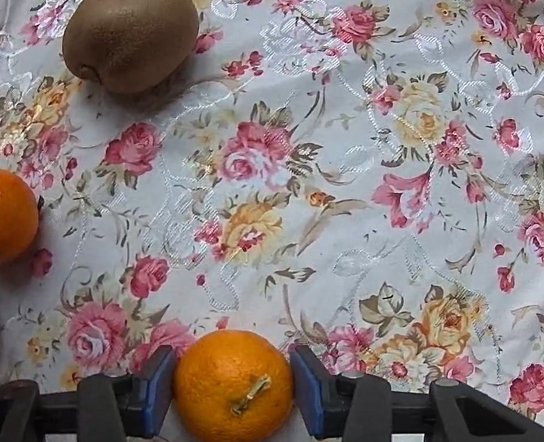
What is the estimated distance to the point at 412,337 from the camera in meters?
0.163

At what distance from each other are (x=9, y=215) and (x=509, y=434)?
0.557 feet

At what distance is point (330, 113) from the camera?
17.7 centimetres

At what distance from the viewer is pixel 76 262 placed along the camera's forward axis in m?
0.165

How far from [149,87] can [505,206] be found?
0.526ft

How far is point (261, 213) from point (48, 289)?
95 millimetres

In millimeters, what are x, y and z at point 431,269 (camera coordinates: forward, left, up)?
(167, -65, -19)

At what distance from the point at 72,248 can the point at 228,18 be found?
0.125 metres

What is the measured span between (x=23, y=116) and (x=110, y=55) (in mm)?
64

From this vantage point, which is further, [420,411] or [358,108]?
[358,108]

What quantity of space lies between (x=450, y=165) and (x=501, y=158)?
0.027 metres

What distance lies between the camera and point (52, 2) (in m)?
0.187

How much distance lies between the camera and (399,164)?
0.570 ft

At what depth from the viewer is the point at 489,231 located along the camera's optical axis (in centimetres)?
17.0

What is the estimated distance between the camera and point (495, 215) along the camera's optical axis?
0.562 ft

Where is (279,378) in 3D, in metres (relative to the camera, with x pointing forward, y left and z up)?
(0.123, -0.003, -0.047)

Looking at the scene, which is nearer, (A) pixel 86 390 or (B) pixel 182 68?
(A) pixel 86 390

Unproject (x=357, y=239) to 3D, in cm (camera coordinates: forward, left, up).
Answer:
(16.8, -3.4, -0.7)

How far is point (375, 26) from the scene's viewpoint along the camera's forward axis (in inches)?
7.26

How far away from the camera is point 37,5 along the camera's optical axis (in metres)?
0.187

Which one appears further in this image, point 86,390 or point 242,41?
point 242,41
